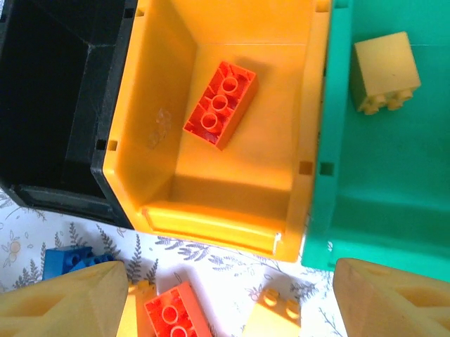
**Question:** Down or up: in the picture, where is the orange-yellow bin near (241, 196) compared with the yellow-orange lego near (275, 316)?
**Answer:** up

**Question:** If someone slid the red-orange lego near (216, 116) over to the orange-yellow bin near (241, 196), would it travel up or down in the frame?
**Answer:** down

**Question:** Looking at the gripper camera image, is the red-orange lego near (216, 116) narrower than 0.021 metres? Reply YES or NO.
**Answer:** NO

